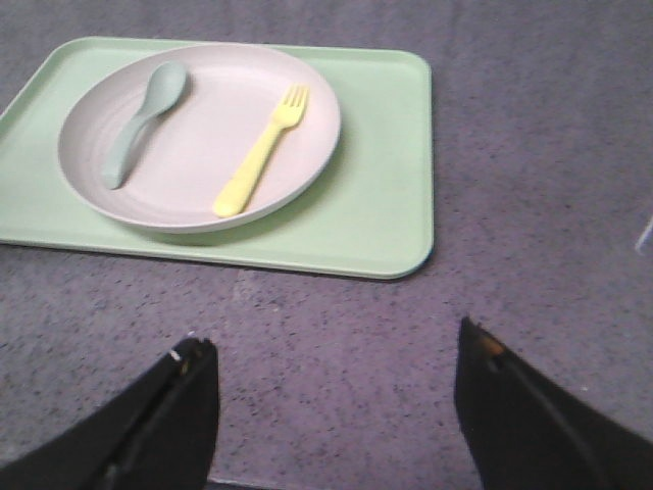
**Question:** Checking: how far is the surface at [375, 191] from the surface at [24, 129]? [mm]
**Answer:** It's about 317 mm.

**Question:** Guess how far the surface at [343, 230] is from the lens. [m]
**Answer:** The camera is 0.363 m from the surface at [343, 230].

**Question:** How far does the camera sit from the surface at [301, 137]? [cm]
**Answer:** Maybe 43.0 cm.

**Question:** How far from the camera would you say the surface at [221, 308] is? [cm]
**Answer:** Its depth is about 33.0 cm.

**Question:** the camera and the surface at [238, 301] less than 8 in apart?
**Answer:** No.

